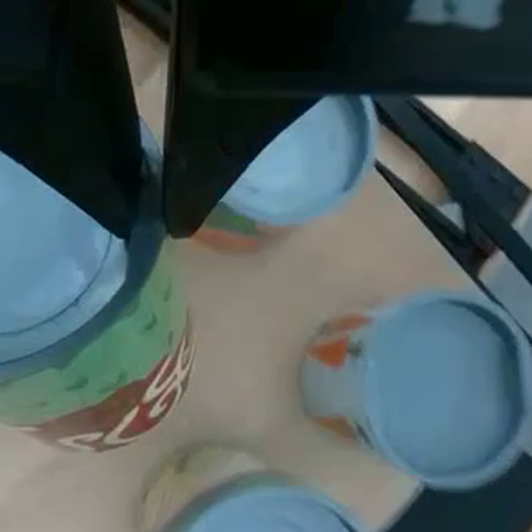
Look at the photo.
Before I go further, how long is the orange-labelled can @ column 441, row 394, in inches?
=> 3.2
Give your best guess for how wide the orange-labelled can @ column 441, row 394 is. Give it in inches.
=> 2.3
